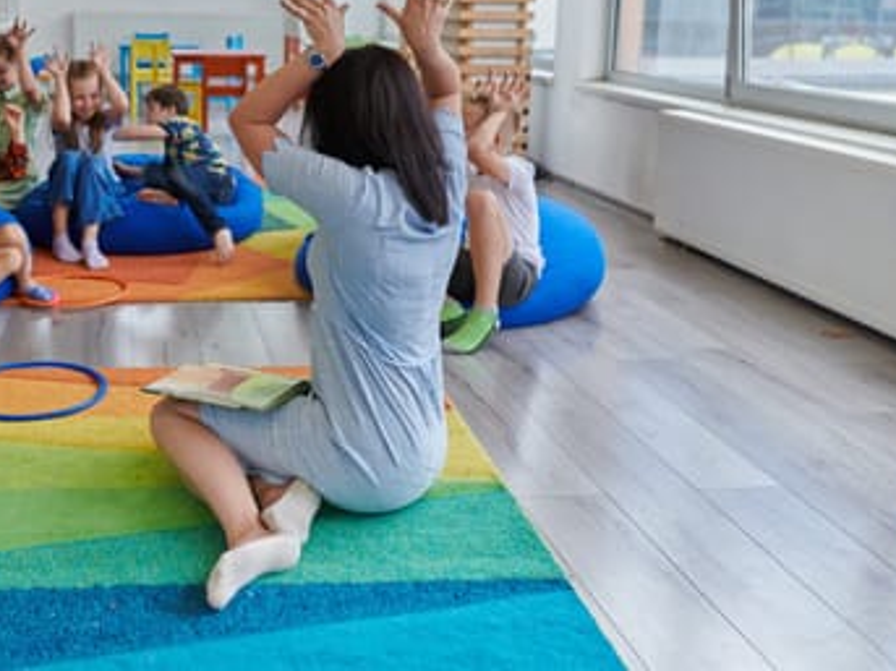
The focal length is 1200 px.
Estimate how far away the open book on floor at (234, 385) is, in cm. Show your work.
Opposite edges: (154, 379), (293, 397)
Actual size ≈ 28.8 cm
Size in pixels = sqrt((293 - 154)^2 + (397 - 379)^2) = 140 px
Depth = focal length * actual size / size in pixels = 1200 * 28.8 / 140 = 246.9 cm
